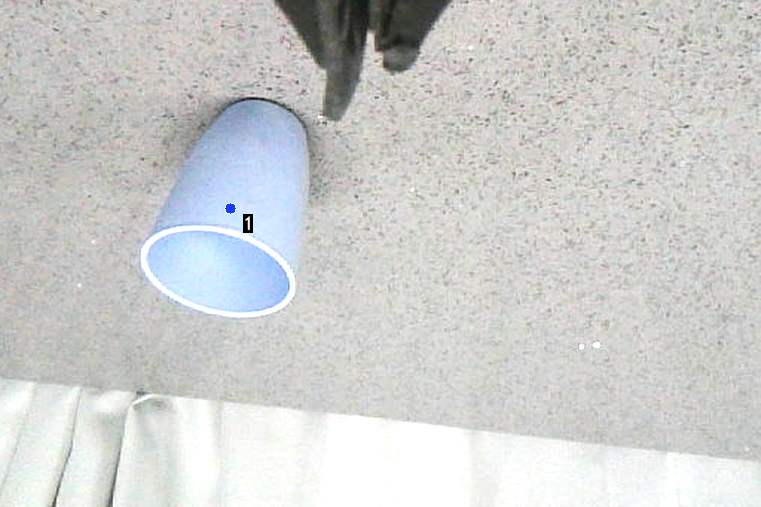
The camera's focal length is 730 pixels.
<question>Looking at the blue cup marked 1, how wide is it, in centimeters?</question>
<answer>About 6.8 cm.</answer>
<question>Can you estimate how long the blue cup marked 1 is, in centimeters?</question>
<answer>About 11.8 cm.</answer>
